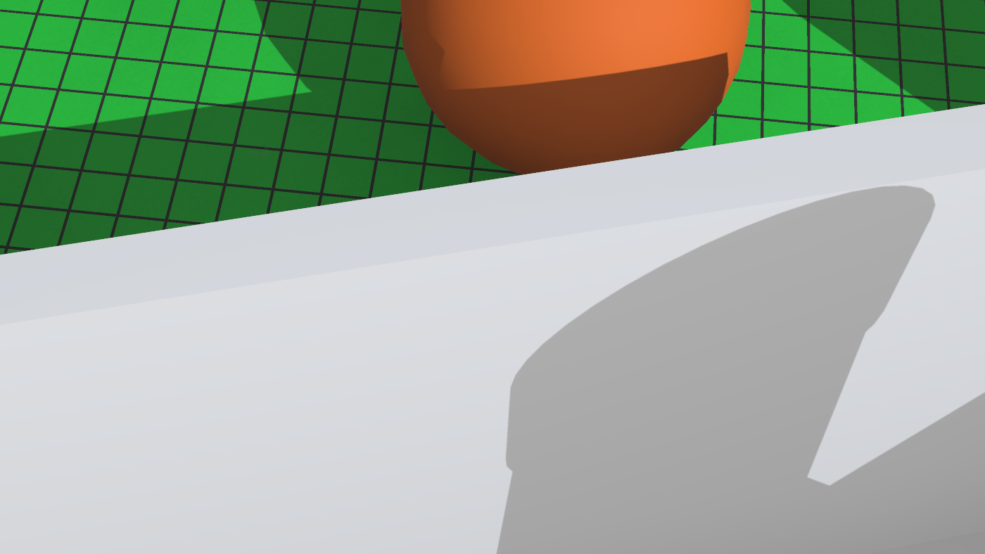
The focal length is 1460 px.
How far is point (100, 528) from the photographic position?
17.5 centimetres

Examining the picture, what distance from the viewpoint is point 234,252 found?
13.7 cm

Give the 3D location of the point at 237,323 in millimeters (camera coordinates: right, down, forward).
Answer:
(-25, 5, 141)

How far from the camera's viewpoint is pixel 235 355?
14.6cm

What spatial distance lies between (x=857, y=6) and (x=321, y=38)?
4.50 inches

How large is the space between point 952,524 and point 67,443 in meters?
0.15

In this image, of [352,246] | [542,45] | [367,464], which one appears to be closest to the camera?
[352,246]

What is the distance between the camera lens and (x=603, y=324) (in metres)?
0.16

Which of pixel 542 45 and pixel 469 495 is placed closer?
pixel 469 495

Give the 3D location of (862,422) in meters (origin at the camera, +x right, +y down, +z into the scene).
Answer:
(0.049, 0.019, 0.195)

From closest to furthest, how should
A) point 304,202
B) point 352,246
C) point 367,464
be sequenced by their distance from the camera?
point 352,246 < point 367,464 < point 304,202

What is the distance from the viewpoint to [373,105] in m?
0.30

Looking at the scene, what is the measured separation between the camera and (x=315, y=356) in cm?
14.9

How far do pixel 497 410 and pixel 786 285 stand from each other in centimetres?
3.6

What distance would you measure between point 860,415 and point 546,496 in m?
0.04

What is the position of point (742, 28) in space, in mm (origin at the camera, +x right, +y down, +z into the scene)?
(44, -44, 259)

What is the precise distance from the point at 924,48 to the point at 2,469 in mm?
218

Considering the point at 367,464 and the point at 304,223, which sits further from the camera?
the point at 367,464

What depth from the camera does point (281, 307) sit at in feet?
0.46

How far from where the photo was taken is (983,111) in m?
0.15

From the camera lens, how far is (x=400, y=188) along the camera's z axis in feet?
0.94
